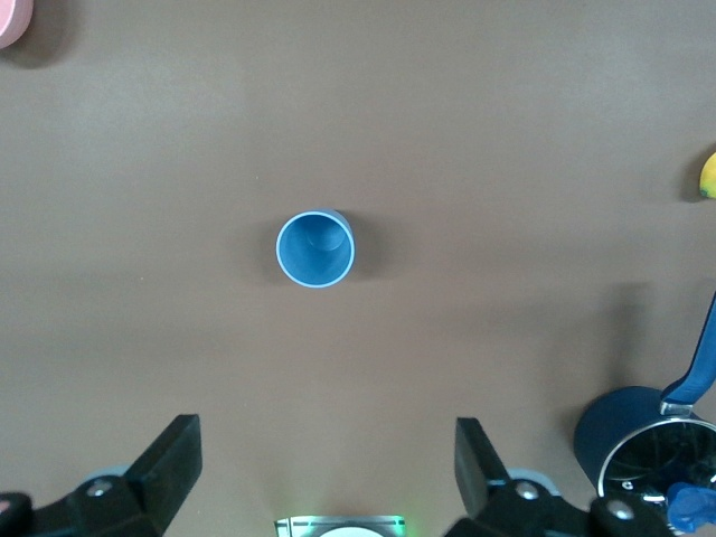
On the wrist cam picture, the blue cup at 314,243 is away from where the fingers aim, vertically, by 49 millimeters up.
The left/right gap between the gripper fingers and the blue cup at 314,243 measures 42 millimeters to the left.
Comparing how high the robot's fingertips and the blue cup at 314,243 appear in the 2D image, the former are lower.
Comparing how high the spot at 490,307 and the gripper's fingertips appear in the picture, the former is higher.
